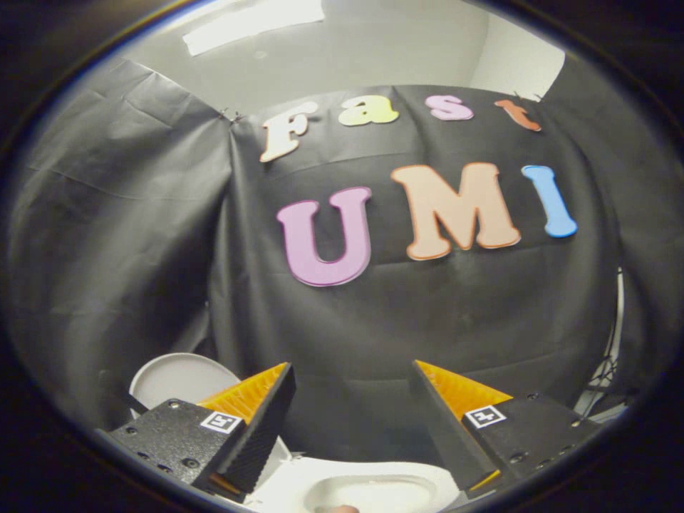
Comparing point 320,132 and point 439,218, the more distant object is point 320,132.
Between point 387,191 and point 452,303, the more distant from the lens is point 387,191.
As the crow flies, point 452,303 to point 387,191 is 41.3 cm.
Point 439,218 and point 320,132 are 65.0 cm apart.
Point 550,286 and point 323,258 sit about 70.5 cm from each other.
Along the camera's viewing axis, point 421,301 is 55.0 cm out.
The range from the camera to point 323,258 is 65.5 cm.
The camera is separated from point 550,286 by 46.3 cm.
